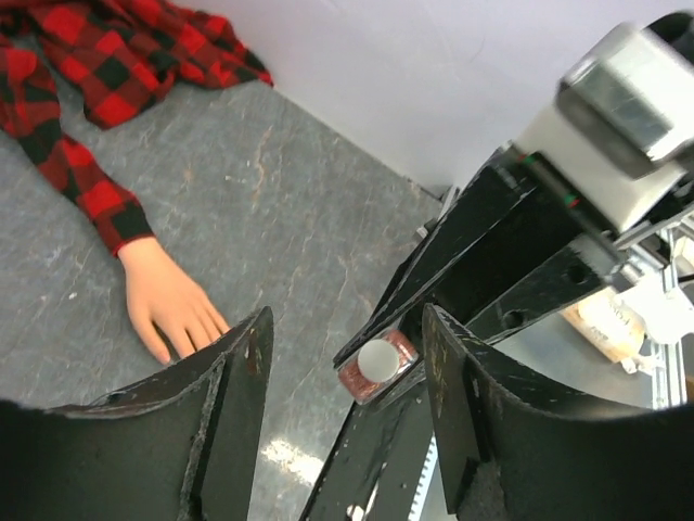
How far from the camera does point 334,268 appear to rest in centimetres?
63.7

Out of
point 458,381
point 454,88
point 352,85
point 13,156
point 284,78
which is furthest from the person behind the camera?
point 284,78

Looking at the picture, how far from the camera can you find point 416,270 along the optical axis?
197 millimetres

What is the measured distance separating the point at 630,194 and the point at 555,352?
0.642 metres

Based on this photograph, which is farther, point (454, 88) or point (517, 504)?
point (454, 88)

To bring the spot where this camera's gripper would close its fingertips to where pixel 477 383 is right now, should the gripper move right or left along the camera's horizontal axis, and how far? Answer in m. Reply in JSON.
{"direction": "right", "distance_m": 0.026}

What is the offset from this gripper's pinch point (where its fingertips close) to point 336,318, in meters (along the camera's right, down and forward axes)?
(-0.021, 0.061, 0.448)

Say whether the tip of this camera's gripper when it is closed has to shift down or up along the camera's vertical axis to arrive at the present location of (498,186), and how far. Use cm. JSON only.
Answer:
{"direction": "up", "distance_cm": 4.9}

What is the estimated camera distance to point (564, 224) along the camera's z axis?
17.2cm

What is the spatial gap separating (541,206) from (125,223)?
1.527 ft

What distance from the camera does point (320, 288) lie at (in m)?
0.611

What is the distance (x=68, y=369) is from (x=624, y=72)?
0.524 metres

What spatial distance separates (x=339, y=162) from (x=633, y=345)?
0.602 metres

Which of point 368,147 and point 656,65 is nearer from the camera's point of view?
point 656,65

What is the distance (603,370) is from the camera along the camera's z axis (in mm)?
749

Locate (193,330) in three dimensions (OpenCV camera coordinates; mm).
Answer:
(-184, 79, 487)

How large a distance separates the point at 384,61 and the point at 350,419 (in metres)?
0.569

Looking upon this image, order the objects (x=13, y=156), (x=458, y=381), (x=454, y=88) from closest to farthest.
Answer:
(x=458, y=381) < (x=13, y=156) < (x=454, y=88)

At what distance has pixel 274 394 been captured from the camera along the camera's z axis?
0.513 m

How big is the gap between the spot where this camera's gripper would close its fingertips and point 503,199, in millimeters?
80

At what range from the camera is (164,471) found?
0.064m

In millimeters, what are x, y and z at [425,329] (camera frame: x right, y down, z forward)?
(24, 22, 141)

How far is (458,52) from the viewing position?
65.8 cm

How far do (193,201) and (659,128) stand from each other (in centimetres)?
57.2

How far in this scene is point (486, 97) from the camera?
2.258 feet

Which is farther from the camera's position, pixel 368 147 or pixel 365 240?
pixel 368 147

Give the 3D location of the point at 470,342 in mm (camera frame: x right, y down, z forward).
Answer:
(30, 20, 107)
